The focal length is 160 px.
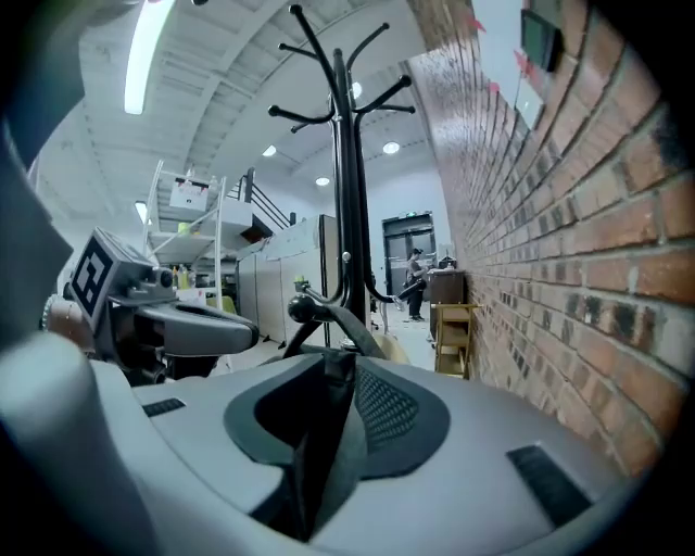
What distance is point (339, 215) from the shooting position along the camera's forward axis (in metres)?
0.24

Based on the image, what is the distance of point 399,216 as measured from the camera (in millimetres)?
4665

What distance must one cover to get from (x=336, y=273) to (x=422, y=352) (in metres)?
1.53

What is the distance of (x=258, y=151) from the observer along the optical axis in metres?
1.42

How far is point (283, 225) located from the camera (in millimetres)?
4476

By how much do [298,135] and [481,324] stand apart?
5.36 metres

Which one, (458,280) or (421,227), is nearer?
(458,280)

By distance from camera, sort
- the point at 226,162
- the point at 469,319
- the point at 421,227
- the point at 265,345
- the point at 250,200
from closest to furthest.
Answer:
the point at 469,319 → the point at 226,162 → the point at 265,345 → the point at 250,200 → the point at 421,227

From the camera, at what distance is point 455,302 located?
69.38 inches

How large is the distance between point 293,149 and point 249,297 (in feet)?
14.07

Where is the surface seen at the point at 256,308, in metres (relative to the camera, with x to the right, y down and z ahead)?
(-1.716, 0.582, 2.821)

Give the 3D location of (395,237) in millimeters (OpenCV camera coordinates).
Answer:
(1460, -1250, 4827)

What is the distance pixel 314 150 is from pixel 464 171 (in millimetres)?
4723

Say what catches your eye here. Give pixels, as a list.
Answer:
- strap [325,434]

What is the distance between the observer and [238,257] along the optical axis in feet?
10.65

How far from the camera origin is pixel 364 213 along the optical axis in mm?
244

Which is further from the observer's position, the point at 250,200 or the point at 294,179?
the point at 294,179

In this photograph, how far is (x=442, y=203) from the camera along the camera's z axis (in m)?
4.04
